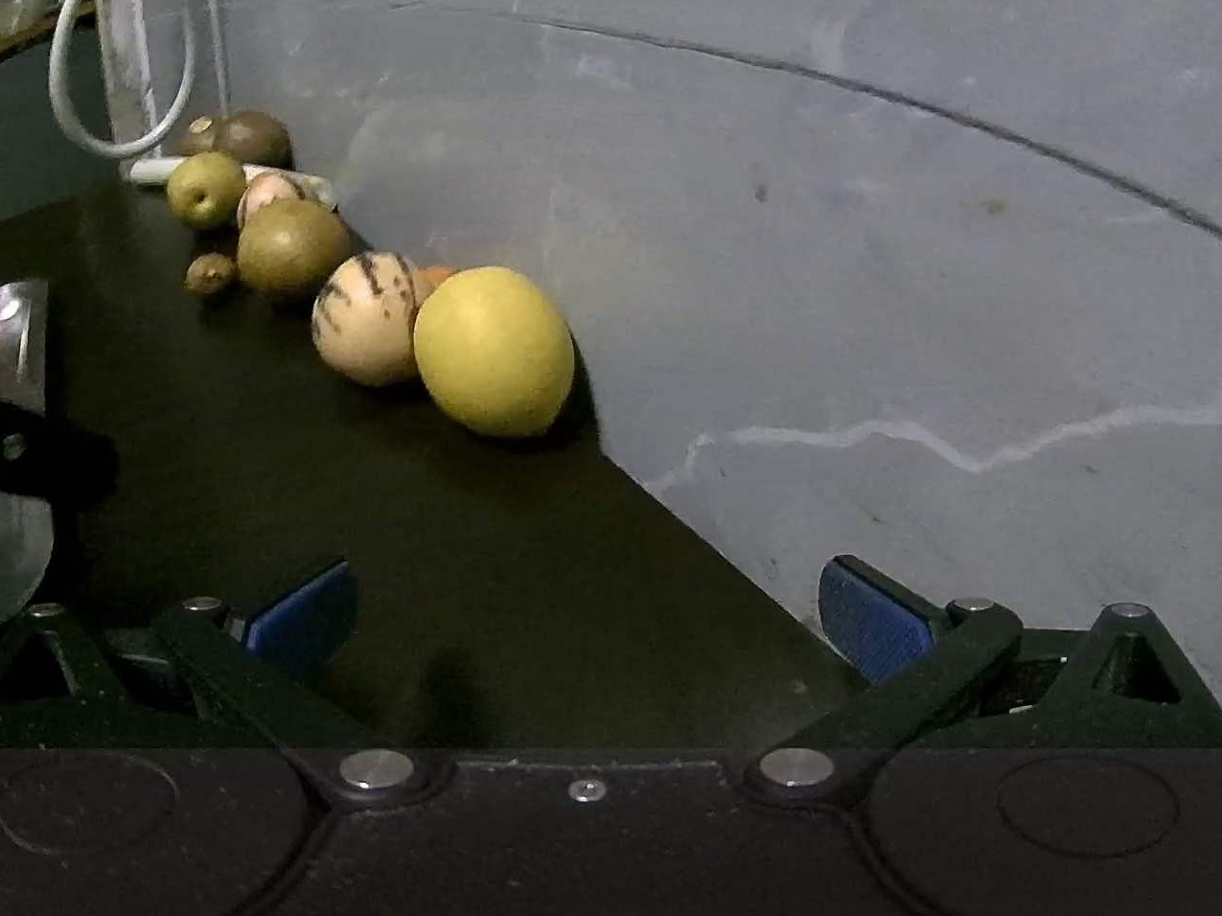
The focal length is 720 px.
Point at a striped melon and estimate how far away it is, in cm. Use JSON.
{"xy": [367, 319], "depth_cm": 23.9}
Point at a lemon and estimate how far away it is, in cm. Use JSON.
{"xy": [495, 353], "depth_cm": 21.5}
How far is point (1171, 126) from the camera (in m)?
0.082
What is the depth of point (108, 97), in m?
0.689
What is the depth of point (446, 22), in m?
0.260
